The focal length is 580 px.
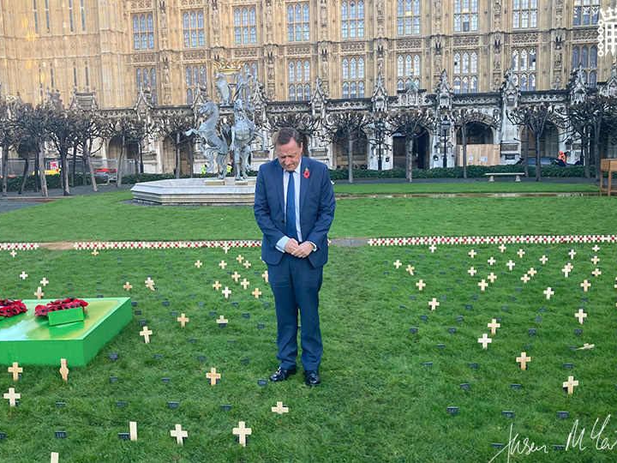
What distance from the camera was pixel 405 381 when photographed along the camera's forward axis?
4.83 m

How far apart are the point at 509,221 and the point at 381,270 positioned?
7.07 metres

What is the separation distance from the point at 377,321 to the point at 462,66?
48.8 metres

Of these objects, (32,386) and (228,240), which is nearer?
(32,386)

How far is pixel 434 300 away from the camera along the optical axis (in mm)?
6870

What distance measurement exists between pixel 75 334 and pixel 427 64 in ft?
163

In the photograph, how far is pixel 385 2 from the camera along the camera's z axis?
1978 inches

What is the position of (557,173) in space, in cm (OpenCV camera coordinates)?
(1578, -367, 3698)

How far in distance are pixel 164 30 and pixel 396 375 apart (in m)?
53.3

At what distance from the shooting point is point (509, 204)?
19.3m

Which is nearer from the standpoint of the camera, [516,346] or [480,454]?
[480,454]

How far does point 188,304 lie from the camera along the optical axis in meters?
7.26

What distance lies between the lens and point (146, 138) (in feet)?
147

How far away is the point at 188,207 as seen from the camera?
20264mm

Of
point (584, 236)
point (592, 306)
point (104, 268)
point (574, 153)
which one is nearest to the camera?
point (592, 306)

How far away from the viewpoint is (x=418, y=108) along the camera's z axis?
143 feet

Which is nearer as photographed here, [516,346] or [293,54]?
[516,346]

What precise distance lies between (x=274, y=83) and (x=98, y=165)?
56.0ft

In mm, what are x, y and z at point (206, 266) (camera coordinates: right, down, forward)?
(-1733, 587, 9719)

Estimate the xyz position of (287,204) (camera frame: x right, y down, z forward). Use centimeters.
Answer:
(-18, -23, 488)

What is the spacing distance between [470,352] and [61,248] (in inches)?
367

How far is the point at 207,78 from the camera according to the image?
5270 centimetres

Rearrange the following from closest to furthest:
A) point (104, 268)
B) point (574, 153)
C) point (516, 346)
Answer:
1. point (516, 346)
2. point (104, 268)
3. point (574, 153)
